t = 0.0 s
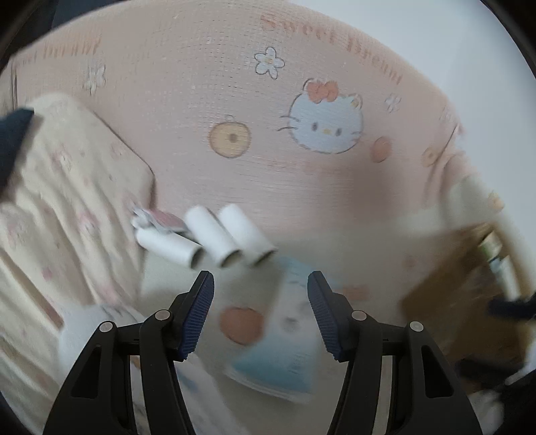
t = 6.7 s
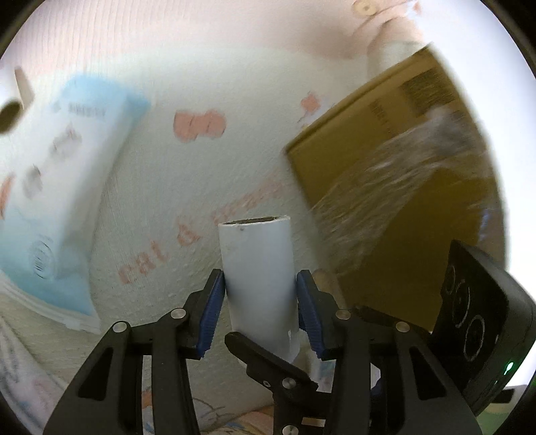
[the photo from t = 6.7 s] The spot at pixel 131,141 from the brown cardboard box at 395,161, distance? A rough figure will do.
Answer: 222 mm
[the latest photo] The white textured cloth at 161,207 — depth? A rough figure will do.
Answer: 152 mm
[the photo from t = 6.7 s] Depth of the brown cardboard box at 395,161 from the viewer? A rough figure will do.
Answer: 133 mm
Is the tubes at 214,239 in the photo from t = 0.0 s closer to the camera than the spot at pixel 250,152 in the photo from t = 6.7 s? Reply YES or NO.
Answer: NO
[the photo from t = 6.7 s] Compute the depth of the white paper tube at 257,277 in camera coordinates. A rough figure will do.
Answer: 108 mm
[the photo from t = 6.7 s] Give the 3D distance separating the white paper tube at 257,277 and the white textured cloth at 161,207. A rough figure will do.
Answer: 102 mm
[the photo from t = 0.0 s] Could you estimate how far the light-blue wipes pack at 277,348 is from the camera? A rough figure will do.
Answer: 222 mm
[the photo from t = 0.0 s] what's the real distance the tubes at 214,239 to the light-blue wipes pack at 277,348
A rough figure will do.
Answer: 191 mm
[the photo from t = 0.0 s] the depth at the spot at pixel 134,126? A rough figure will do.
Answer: 287 mm
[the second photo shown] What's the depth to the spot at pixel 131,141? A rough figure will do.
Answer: 143 mm
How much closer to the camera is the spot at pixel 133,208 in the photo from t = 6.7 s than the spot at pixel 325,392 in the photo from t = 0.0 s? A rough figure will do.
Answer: 43 mm
